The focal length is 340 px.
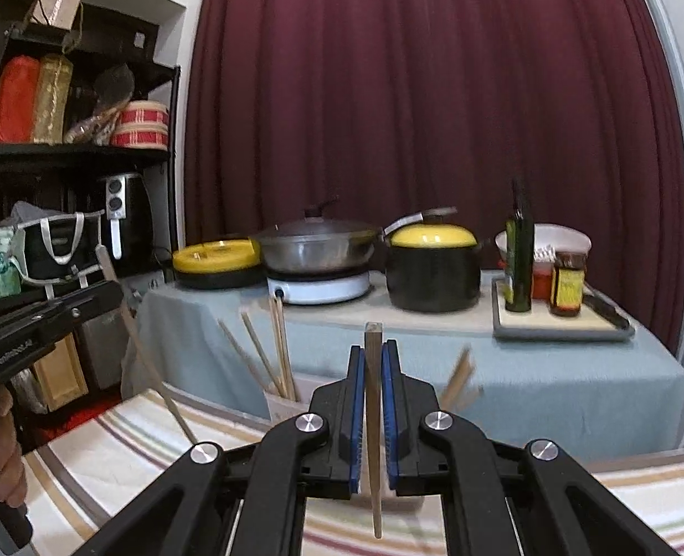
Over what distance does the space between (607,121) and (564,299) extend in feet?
2.055

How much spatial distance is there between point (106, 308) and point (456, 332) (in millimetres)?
569

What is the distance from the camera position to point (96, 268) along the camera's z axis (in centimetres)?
79.3

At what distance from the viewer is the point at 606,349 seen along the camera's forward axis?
449 millimetres

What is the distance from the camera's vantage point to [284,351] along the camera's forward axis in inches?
16.26

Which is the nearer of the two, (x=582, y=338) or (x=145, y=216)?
(x=582, y=338)

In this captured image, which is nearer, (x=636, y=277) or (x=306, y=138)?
(x=636, y=277)

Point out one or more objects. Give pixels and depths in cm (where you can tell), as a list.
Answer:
- basket (283, 405): 35.0 cm
- whole shelf (75, 153)
- bottle (519, 253): 57.7 cm
- wok (318, 245): 70.3 cm
- yellow-lidded pot (435, 267): 65.6 cm

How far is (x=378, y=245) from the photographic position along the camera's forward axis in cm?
87.7

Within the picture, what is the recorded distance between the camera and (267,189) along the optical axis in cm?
120.1

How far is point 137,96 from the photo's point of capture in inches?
42.65

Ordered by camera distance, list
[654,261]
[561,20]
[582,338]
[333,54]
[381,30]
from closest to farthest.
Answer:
1. [582,338]
2. [654,261]
3. [561,20]
4. [381,30]
5. [333,54]

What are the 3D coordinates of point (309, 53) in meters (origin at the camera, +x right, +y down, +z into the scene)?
(-0.138, -0.817, 1.042)

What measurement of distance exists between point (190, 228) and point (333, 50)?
866 mm

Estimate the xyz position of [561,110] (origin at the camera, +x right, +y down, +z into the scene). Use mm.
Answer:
(628, -490, 742)

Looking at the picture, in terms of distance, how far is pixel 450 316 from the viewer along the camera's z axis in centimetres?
66.4

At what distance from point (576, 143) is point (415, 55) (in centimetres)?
57.9

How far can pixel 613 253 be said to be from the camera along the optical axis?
759mm
